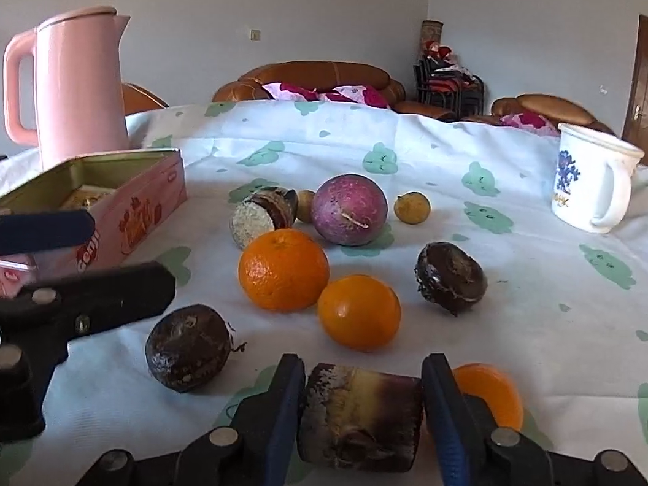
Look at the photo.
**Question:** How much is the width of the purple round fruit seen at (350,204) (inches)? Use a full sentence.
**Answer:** The width across the purple round fruit seen at (350,204) works out to 2.0 inches.

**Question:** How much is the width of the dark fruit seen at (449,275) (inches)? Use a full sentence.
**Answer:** The width across the dark fruit seen at (449,275) works out to 1.6 inches.

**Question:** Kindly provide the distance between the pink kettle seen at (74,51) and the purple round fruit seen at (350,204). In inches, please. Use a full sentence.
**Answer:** The pink kettle seen at (74,51) and the purple round fruit seen at (350,204) sit about 16.6 inches from each other.

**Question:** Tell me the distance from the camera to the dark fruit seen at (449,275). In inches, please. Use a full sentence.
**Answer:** As far as I can tell, the dark fruit seen at (449,275) is 7.8 inches from the camera.

